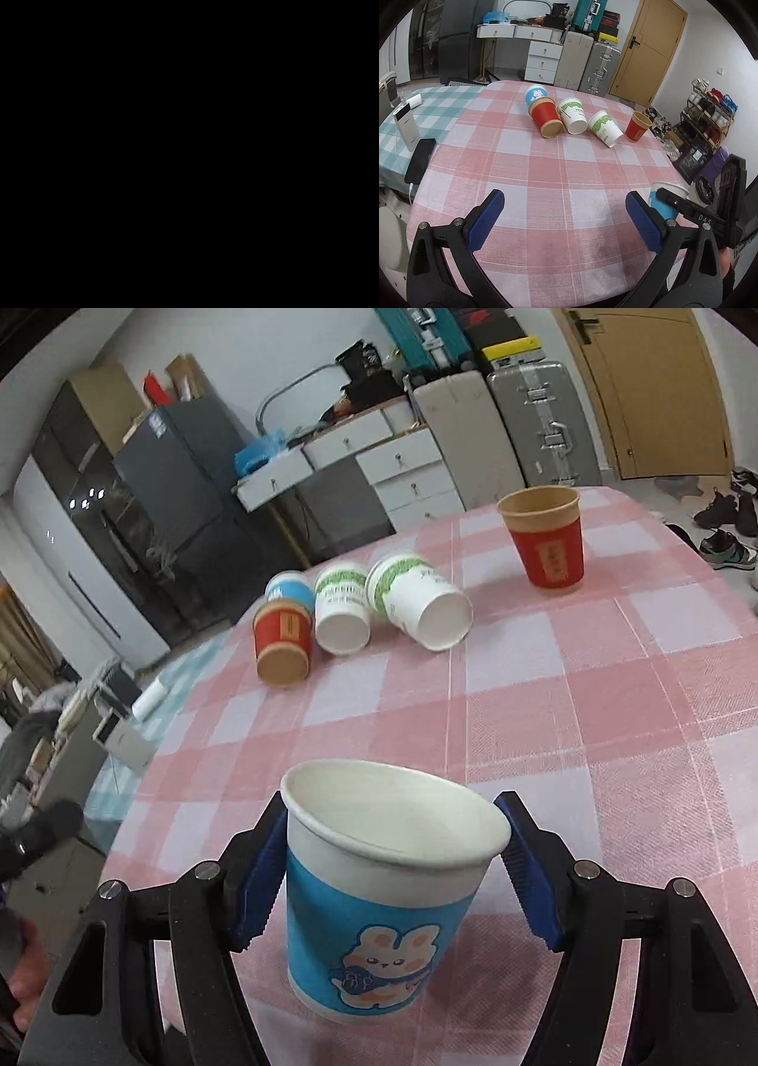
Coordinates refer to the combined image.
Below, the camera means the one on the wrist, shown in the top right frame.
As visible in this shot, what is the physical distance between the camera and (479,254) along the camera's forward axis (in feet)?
0.478

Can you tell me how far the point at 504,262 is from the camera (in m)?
0.150

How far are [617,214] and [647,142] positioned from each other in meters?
0.350

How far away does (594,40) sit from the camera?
1.362 metres

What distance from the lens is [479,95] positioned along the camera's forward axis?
43.8 centimetres

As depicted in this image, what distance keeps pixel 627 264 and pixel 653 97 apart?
289.9cm

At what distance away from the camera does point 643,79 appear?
2.059 meters

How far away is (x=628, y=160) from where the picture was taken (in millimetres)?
385

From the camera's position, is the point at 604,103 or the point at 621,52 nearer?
the point at 604,103

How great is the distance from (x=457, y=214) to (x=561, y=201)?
188 millimetres

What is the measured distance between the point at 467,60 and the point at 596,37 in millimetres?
1691

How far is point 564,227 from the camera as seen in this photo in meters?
0.216

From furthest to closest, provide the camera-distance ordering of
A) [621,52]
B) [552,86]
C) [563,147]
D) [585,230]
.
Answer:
1. [621,52]
2. [552,86]
3. [563,147]
4. [585,230]

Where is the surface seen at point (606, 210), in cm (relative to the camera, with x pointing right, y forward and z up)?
(8.0, 25.9, -11.8)

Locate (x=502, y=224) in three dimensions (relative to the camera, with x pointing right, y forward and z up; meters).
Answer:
(-0.099, 0.192, -0.119)

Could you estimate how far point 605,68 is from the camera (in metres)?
1.480

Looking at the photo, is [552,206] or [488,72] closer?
[552,206]
